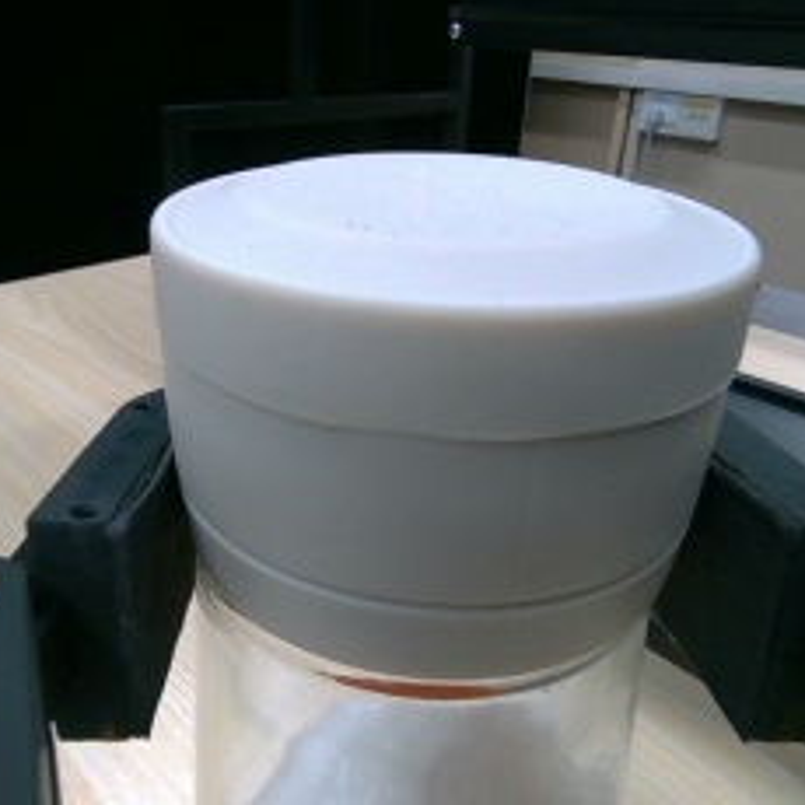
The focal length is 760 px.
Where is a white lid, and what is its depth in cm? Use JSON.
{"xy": [449, 425], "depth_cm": 5.5}
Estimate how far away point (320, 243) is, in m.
0.062
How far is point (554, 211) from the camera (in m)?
0.072
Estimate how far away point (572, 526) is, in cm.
6.0
